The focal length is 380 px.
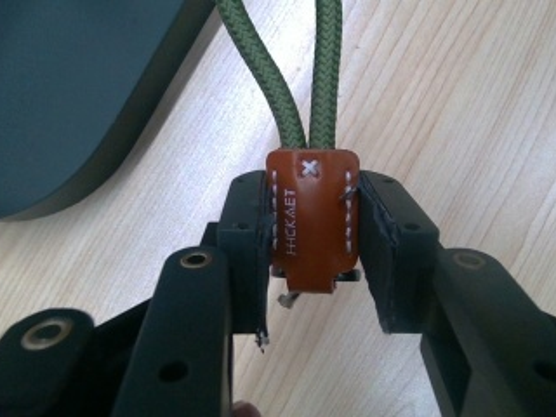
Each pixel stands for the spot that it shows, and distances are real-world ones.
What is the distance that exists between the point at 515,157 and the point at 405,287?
14.6 centimetres

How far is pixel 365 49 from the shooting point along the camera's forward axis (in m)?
0.188

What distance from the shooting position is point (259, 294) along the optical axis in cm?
8.2

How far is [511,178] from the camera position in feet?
0.605

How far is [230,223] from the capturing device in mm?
82

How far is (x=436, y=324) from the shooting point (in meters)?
0.075

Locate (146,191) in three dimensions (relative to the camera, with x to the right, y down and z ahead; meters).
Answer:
(-0.066, -0.008, 0.193)

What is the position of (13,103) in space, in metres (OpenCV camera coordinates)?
(-0.136, -0.054, 0.197)

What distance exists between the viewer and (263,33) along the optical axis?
0.191 meters

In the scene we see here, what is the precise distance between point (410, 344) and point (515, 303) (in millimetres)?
136

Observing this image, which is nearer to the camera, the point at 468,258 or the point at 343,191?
the point at 468,258

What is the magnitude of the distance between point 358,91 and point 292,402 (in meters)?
0.160

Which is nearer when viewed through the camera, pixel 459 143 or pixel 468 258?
pixel 468 258

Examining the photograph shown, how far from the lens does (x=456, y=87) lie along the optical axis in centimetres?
18.6

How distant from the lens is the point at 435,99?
187 mm

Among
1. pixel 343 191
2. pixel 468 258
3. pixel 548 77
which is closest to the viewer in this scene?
pixel 468 258

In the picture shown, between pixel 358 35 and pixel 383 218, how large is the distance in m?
0.138

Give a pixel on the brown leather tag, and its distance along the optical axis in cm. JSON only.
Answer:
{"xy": [313, 223], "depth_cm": 9.6}

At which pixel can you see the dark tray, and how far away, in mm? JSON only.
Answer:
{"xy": [25, 96], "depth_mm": 197}
